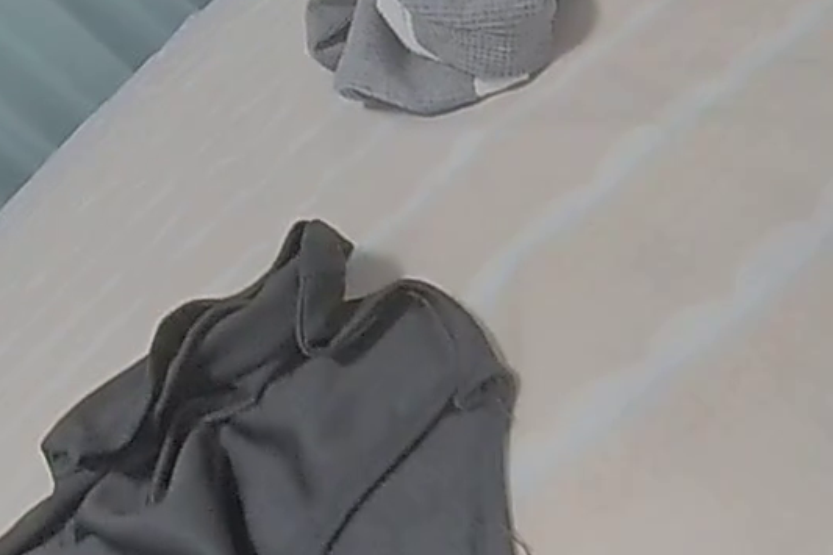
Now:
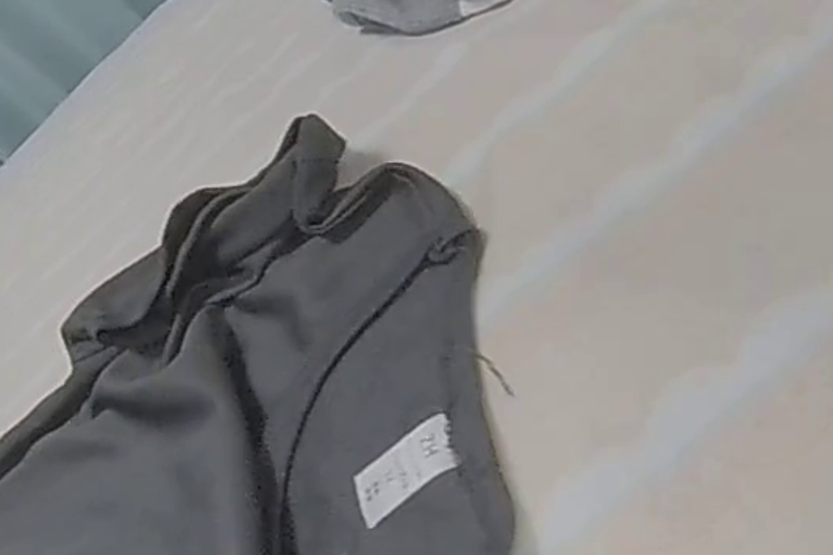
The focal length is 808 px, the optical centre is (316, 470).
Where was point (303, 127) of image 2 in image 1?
[306, 232]
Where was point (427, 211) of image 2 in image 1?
[449, 343]
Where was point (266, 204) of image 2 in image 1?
[265, 319]
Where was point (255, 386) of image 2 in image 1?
[255, 539]
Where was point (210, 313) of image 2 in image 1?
[202, 438]
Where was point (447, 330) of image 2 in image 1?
[477, 499]
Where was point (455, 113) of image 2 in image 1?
[476, 217]
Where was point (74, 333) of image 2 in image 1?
[55, 451]
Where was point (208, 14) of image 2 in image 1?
[201, 72]
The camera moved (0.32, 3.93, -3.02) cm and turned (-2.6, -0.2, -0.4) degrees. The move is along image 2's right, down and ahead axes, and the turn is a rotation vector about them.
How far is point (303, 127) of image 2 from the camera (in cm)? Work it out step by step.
Same point in image 1: (306, 232)
Lens distortion: too large to triangulate
Depth: about 30.2 cm
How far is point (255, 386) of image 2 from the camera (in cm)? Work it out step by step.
Same point in image 1: (255, 539)
Lens distortion: small
Corrected for the turn = (255, 539) rotated by (2.6, 0.2, 0.4) degrees = (258, 502)
Disparity in y = 502 - 386 = 116 px
Pixels from centre = 502 - 470 = 32 px
Depth = (focal length * move down - pixels from centre * move ahead) / disparity = (808 * 3.93 - 32 * (-3.02)) / 116 = (3175.44 - (-96.64)) / 116 = 3272.08 / 116 = 28.2 cm
